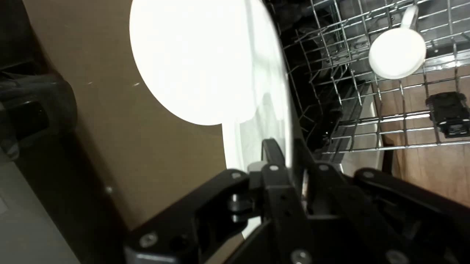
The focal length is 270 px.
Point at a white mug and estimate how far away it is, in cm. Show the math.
Location: (397, 52)
Edge pixels: (387, 30), (421, 65)
Span in the image = √((421 - 387)² + (65 - 30)²) = 49 px
Real span ≈ 7.8 cm
Distance from the camera = focal length × real span / span in the image = 270 × 7.8 / 49 = 43.0 cm
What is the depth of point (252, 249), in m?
0.083
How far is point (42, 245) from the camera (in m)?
0.637
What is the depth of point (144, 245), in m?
0.081
